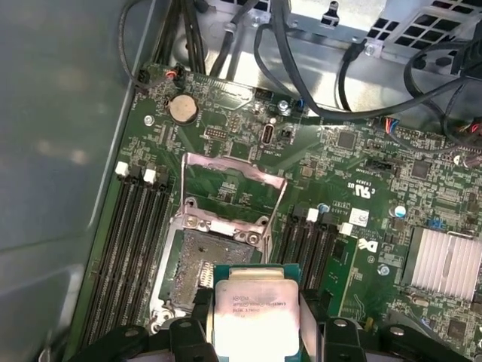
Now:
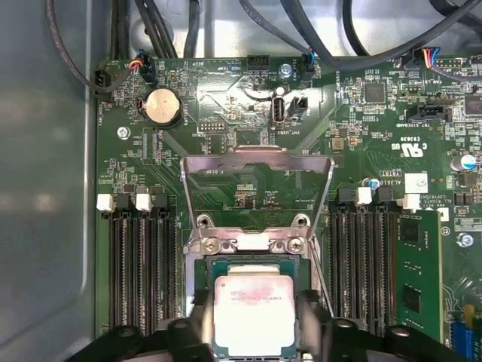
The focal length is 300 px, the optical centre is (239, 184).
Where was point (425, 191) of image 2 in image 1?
[364, 225]
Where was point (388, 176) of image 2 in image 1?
[339, 206]
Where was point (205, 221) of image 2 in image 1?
[191, 202]
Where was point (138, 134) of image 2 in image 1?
[160, 124]
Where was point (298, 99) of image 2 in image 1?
[284, 130]
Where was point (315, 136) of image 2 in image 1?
[292, 161]
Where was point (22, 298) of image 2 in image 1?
[51, 218]
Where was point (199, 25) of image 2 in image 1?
[229, 51]
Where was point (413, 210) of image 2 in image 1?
[345, 235]
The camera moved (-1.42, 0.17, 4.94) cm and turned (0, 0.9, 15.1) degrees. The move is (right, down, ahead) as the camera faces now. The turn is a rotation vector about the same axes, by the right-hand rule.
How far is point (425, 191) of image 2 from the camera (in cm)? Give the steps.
In image 1: (364, 225)
Lens distortion: small
Corrected for the turn = (364, 225) rotated by (0, -0.9, -15.1) degrees = (365, 192)
Shift in x = 365 − 425 = -60 px
Pixels from centre = 365 − 239 = 126 px
Depth = (focal length × move right − pixels from centre × move ahead) ÷ shift = (300 × (-1.42) − 126 × 4.94) ÷ (-60) = (-426 − 622.44) ÷ (-60) = -1048.44 ÷ (-60) = 17.5 cm
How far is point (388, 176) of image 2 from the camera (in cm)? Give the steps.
In image 1: (339, 206)
Lens distortion: small
Corrected for the turn = (339, 206) rotated by (0, -0.9, -15.1) degrees = (336, 180)
Shift in x = 336 − 388 = -52 px
Pixels from centre = 336 − 239 = 97 px
Depth = (focal length × move right − pixels from centre × move ahead) ÷ shift = (300 × (-1.42) − 97 × 4.94) ÷ (-52) = (-426 − 479.18) ÷ (-52) = -905.18 ÷ (-52) = 17.4 cm
